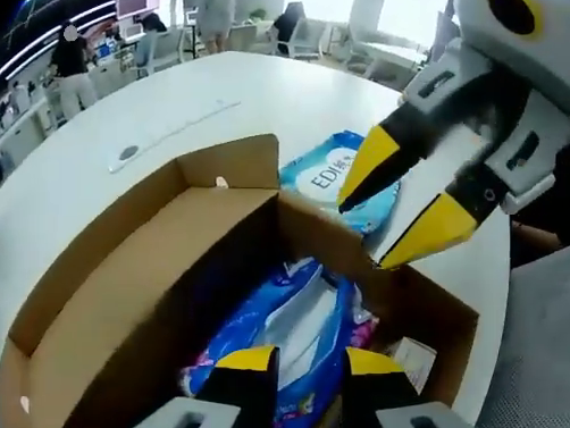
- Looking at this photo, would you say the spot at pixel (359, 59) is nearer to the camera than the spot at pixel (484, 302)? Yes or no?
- No
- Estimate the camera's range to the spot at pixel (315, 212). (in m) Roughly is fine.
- 0.14 meters
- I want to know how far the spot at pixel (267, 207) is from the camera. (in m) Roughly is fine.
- 0.15 meters
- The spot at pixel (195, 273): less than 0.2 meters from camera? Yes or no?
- Yes
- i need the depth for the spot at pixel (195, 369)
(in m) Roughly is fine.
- 0.12 meters
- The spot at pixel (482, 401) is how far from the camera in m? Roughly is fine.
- 0.11 meters
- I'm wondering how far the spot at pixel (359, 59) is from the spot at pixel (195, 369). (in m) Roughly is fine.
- 2.46 meters
